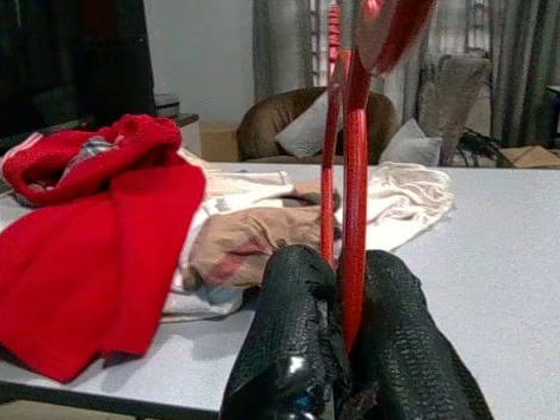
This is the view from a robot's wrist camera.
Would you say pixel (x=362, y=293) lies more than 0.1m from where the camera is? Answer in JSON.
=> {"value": false}
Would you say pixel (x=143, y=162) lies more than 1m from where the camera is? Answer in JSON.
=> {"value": false}
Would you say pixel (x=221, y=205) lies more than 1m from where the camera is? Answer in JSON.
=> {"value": false}
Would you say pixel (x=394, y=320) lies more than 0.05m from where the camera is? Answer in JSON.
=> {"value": true}
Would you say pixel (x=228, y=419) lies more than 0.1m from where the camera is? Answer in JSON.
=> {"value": false}
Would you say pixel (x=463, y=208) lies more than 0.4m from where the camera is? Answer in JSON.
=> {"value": true}
